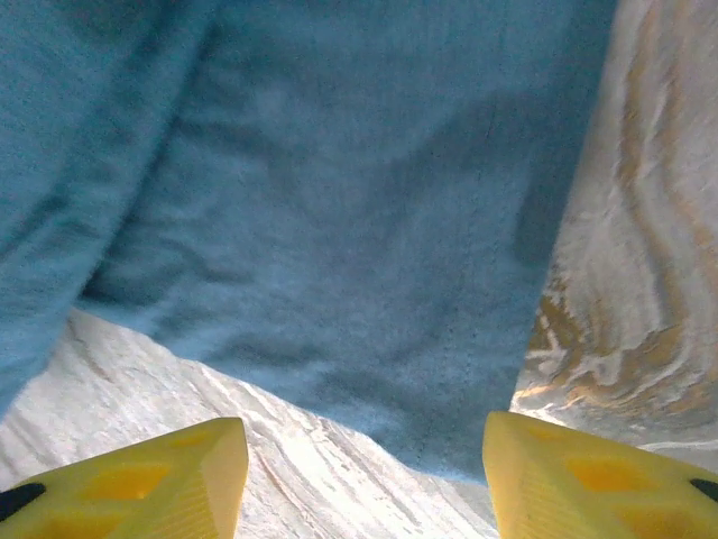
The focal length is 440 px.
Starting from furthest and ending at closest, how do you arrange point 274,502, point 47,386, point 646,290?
point 47,386
point 274,502
point 646,290

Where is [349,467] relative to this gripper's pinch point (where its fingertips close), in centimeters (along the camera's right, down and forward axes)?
(-0.5, 2.8, 4.7)

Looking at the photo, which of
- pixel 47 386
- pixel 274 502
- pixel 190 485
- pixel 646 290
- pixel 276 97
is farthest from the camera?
pixel 47 386

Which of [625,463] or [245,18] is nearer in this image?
[625,463]

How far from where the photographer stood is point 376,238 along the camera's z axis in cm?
11.0

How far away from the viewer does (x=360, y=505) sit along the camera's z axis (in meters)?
0.144

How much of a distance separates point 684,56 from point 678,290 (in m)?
0.043

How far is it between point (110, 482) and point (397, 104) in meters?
0.090

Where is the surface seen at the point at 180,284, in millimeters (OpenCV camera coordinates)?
(-59, 5, 144)

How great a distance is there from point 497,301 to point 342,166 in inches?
1.94

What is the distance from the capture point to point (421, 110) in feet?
0.313

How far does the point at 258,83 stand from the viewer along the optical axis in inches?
4.32

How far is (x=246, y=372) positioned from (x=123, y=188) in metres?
0.067

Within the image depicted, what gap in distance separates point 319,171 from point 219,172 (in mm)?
32

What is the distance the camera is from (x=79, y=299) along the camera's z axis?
0.160m

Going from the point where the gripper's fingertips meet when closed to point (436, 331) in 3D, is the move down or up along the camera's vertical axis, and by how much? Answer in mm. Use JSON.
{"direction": "up", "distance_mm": 20}

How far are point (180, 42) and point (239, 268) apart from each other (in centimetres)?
6.2

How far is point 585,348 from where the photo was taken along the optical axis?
0.320 ft

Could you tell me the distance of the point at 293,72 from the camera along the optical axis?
0.344ft

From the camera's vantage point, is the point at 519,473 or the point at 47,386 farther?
the point at 47,386

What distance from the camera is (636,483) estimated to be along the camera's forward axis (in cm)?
6.6

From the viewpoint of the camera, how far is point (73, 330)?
18.4 cm

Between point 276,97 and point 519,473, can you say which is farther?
point 276,97

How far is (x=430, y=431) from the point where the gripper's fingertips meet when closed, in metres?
0.033

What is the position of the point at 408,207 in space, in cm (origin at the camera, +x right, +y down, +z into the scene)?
(1.1, -1.5, 10.4)

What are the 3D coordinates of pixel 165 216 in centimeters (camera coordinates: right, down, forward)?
(-6.1, -1.7, 13.6)

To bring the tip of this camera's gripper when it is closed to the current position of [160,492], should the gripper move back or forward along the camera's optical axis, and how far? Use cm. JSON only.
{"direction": "back", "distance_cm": 3.1}
